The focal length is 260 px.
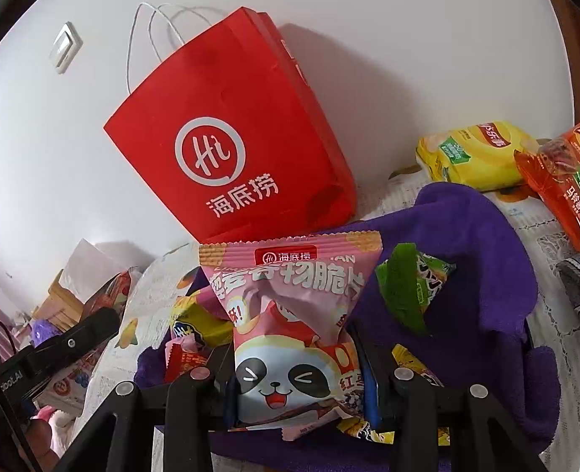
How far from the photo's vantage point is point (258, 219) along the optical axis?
0.317 meters

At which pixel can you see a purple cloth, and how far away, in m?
[478, 266], 0.161 m

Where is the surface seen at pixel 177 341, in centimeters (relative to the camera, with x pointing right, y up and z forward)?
(-10.9, -9.8, 21.6)

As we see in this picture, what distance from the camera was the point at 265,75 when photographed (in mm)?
206

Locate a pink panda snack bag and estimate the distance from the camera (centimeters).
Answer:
(293, 330), 7.8 centimeters

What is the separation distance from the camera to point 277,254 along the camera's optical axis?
10.0 centimetres

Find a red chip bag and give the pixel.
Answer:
(578, 182)

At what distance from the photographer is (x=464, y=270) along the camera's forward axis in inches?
6.86

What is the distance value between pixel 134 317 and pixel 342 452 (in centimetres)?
43.9

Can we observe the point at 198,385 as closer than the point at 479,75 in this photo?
Yes

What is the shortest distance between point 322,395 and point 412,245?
0.104 m

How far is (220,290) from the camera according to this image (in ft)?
0.314

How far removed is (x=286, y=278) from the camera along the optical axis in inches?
3.59

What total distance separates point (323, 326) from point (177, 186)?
0.926 ft

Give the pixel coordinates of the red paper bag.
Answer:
[238,140]

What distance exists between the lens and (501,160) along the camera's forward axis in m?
0.208

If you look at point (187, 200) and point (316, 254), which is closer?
point (316, 254)

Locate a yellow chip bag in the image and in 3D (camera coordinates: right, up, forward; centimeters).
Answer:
(473, 157), at (19.8, 9.1, 22.0)

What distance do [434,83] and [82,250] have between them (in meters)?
0.748

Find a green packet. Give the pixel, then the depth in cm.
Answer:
(410,292), 14.3 cm

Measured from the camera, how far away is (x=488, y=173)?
0.698 ft

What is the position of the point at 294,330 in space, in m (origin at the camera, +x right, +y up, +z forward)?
(0.001, -0.030, 0.078)

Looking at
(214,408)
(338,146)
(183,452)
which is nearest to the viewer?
(183,452)
